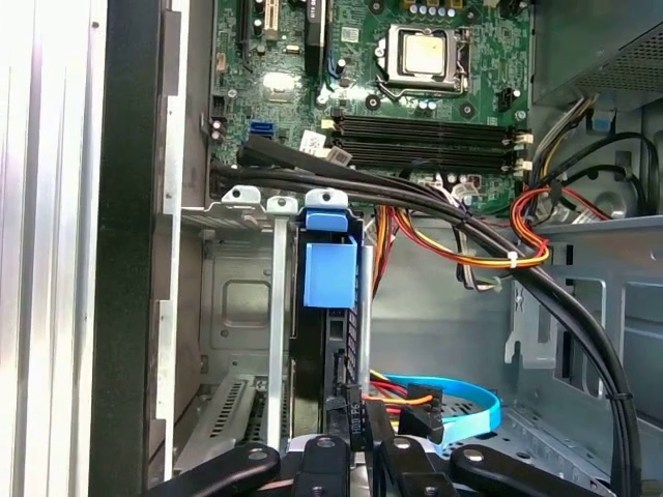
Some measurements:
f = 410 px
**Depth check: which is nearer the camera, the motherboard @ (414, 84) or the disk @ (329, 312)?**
the disk

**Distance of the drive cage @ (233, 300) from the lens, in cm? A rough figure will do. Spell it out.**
thirty-two centimetres

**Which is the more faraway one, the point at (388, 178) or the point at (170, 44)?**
the point at (388, 178)

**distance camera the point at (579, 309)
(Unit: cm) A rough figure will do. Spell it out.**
twenty-two centimetres

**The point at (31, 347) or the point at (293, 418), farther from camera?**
the point at (31, 347)

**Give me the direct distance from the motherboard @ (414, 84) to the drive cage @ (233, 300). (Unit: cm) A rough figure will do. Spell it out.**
twenty-two centimetres

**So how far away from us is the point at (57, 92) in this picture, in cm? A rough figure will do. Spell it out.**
thirty-one centimetres

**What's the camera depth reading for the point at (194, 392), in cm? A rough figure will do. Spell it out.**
twenty-eight centimetres

